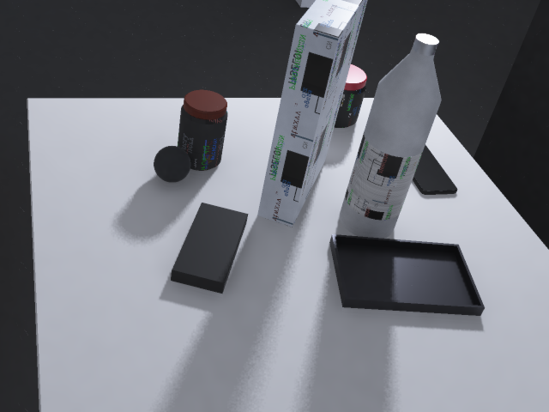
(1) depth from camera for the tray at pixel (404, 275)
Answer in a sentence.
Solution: The tray at pixel (404, 275) sits about 98.9 centimetres away.
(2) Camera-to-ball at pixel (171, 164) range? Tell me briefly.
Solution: Approximately 103.2 centimetres.
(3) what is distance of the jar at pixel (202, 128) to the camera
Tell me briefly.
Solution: 104.9 centimetres, roughly.
